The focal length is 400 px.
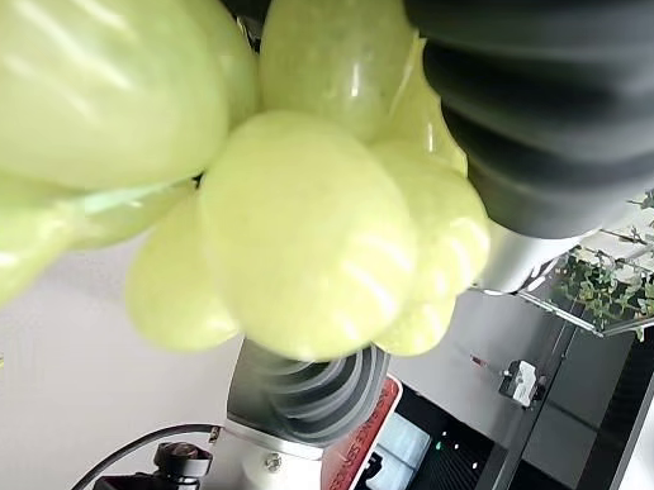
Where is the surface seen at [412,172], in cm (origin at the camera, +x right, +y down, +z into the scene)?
(1.5, -1.3, 7.1)

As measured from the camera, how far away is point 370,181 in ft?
0.189

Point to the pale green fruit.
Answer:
(302, 251)

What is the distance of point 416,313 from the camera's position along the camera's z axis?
9.3 cm

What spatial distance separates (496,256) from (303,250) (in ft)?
0.213

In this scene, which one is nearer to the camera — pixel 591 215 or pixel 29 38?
pixel 29 38

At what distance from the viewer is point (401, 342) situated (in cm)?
10.2

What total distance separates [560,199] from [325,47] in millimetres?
50

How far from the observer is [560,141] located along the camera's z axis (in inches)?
2.51

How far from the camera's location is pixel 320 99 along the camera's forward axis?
67 millimetres

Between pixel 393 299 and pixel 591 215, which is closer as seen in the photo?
pixel 393 299

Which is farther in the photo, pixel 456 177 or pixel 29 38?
pixel 456 177

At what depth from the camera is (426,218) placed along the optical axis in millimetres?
69

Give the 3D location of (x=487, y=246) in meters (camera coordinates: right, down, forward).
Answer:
(0.031, 0.000, 0.075)

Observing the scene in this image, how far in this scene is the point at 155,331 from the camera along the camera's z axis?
80 mm

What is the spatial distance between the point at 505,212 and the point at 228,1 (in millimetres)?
77

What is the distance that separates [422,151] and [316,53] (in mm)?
28

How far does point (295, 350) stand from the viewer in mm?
60
